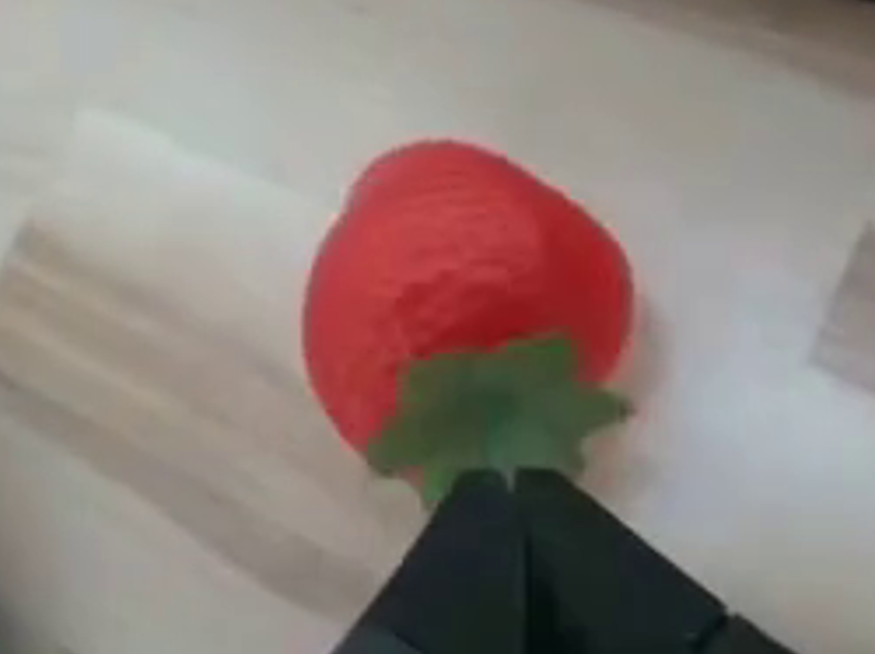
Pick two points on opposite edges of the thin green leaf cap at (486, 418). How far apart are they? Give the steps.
Real size ~ 3.1 cm
Opposite edges: (376, 438), (621, 395)
Size in pixels = sqrt((621 - 376)**2 + (438 - 395)**2) = 249 px
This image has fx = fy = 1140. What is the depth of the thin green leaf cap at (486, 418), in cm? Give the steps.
Depth = focal length * real size / size in pixels = 1140 * 3.1 / 249 = 14.2 cm
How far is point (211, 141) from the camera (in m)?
0.173
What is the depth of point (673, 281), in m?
0.146
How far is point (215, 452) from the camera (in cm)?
16.1
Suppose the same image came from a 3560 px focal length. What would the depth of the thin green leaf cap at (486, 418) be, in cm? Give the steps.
Depth = focal length * real size / size in pixels = 3560 * 3.1 / 249 = 44.3 cm
